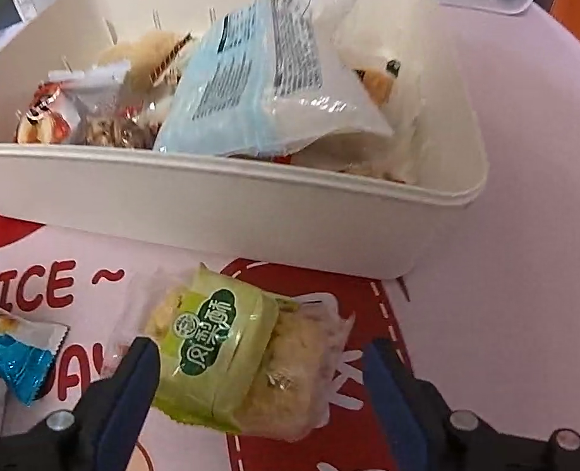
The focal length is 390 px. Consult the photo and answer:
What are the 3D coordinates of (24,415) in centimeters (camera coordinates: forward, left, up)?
(16.1, 14.6, -10.1)

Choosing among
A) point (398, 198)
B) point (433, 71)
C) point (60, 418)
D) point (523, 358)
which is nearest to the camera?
point (60, 418)

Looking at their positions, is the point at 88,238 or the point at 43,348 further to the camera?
the point at 88,238

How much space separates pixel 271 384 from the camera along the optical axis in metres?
0.148

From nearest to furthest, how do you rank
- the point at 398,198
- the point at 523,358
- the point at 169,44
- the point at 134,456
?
the point at 398,198 < the point at 134,456 < the point at 523,358 < the point at 169,44

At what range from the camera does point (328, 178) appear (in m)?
0.134

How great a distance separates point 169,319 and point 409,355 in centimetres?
12.0

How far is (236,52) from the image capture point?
0.217 metres

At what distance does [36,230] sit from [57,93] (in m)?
0.096

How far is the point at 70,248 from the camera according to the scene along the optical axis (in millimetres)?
217

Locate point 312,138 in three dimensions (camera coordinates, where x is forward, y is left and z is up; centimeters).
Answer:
(17.8, -1.1, 4.5)

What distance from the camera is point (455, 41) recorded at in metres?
0.348

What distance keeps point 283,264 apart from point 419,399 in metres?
0.131

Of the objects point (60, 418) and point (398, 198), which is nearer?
point (60, 418)

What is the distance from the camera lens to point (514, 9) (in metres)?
0.391

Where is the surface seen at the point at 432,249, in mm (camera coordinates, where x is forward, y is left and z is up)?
(218, -84, -8)

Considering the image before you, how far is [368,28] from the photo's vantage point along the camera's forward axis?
303 mm

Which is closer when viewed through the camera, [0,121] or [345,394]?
[345,394]

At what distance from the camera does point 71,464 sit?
0.059 metres

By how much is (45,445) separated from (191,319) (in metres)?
0.091

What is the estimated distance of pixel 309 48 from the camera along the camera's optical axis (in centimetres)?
19.4

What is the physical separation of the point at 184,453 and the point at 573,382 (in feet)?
0.725

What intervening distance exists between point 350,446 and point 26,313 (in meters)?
0.199
